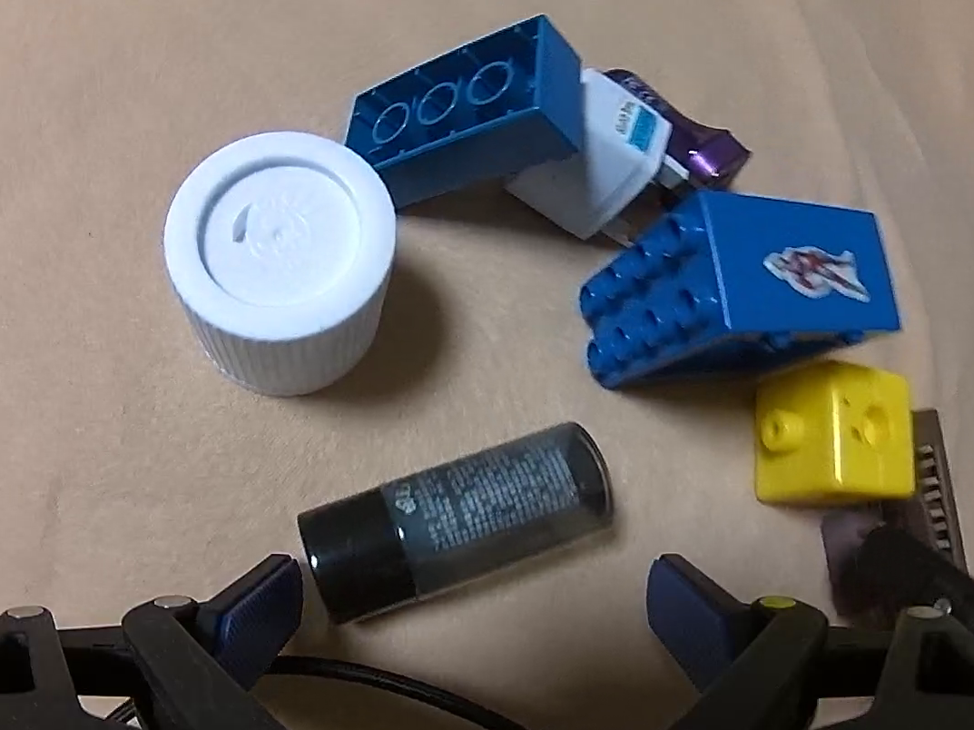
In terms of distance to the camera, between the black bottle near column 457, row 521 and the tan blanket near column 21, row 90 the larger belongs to the tan blanket.
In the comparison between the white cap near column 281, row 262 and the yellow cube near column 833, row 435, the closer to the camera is the white cap.
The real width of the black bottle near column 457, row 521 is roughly 26 millimeters.
